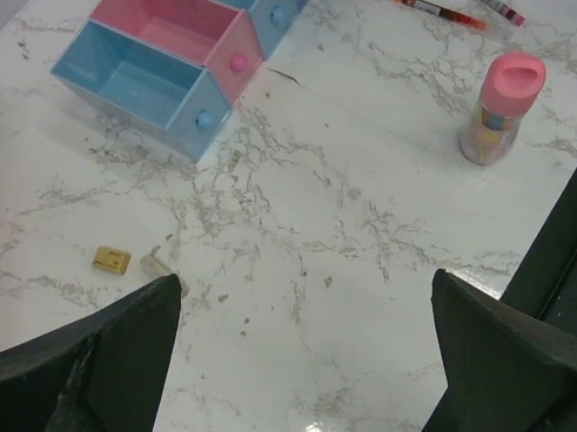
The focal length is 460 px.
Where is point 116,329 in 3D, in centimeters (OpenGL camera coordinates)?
(-3.8, -2.5, -10.2)

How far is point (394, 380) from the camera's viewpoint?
0.398 metres

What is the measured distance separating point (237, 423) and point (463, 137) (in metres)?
0.342

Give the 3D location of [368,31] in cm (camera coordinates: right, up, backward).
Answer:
(9.2, 21.2, -52.7)

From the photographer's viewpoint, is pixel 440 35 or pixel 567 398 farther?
pixel 440 35

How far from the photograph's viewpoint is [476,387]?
4.18 inches

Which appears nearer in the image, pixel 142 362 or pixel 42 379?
pixel 42 379

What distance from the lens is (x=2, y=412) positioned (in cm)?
6.5

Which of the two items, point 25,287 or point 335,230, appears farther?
point 25,287

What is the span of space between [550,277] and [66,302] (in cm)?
47.5

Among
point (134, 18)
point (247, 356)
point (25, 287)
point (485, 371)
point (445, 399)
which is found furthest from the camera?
point (134, 18)

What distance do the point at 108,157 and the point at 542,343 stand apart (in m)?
0.522

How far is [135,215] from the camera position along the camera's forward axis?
0.501 m

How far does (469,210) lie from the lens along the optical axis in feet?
1.433

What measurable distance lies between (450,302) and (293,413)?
31.9 cm

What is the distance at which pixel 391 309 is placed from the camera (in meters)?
0.419

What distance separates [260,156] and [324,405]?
258 millimetres

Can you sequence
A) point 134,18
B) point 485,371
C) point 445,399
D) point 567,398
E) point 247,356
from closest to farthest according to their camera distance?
point 567,398
point 485,371
point 445,399
point 247,356
point 134,18

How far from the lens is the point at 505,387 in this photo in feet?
0.297

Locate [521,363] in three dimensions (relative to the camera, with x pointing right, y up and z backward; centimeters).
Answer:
(4.4, -2.8, -8.4)

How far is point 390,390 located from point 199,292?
204 mm

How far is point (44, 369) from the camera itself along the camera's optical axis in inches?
3.03

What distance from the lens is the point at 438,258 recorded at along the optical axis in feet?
1.400
